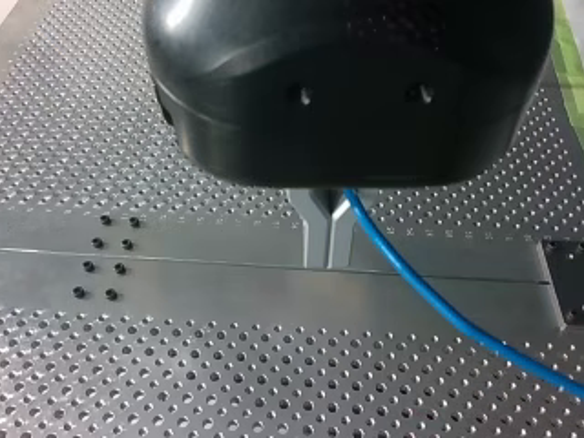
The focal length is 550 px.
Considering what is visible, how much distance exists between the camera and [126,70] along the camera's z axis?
0.75 m

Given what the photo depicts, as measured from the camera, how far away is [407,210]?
59.7cm

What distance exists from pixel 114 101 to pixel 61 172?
135 mm

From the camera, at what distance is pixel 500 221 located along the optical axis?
58.9cm

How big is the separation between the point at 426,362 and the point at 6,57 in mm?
678

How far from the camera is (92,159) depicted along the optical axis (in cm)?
63.6

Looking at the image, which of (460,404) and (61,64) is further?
(61,64)

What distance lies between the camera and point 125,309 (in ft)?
1.66

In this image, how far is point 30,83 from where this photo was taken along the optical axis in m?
0.73

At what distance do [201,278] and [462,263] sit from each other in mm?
257

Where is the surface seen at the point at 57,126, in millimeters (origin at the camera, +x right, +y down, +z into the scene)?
(-283, -111, 672)

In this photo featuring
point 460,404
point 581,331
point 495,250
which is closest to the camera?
point 460,404

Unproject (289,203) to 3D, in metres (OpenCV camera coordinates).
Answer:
(-0.003, -0.017, 0.600)

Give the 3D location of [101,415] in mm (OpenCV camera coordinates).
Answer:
(-153, 158, 440)

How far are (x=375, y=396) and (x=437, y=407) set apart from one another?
5.1 centimetres

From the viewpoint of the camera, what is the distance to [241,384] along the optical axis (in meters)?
0.46

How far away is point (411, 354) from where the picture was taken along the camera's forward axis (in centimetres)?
48.3

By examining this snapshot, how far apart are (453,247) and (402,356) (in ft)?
0.46

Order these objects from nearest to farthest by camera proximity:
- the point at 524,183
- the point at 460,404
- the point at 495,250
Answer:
the point at 460,404
the point at 495,250
the point at 524,183

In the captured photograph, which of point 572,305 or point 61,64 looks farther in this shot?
point 61,64

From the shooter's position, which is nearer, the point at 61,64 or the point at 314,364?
the point at 314,364

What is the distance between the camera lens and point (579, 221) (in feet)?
1.94

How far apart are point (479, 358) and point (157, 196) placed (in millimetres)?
361
